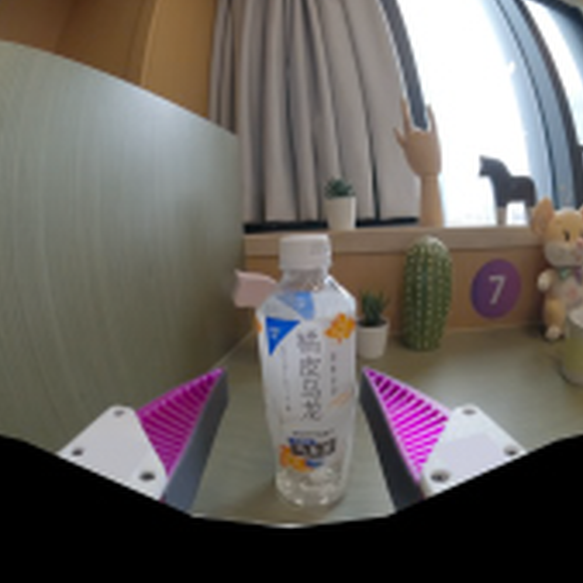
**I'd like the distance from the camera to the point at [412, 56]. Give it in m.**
The depth is 0.796 m.

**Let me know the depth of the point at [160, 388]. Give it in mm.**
340 mm from the camera.

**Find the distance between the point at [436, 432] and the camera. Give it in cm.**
Roughly 8.8 cm.

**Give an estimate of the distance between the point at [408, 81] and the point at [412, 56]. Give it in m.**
That's roughly 0.120 m.

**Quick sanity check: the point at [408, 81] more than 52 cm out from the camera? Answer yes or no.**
Yes

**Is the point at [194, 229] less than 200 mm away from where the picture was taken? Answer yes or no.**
No

